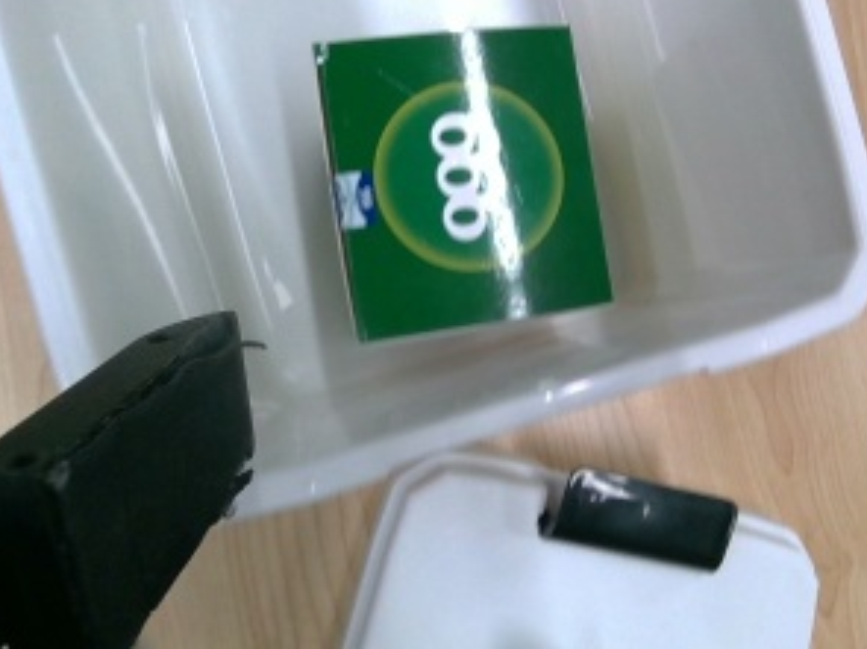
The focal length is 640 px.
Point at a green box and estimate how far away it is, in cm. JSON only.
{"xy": [457, 142], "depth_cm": 18.2}
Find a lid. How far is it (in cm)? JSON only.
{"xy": [471, 582], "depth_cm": 23.0}
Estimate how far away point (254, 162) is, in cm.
24.7
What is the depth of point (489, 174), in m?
0.183
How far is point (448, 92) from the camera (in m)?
0.182
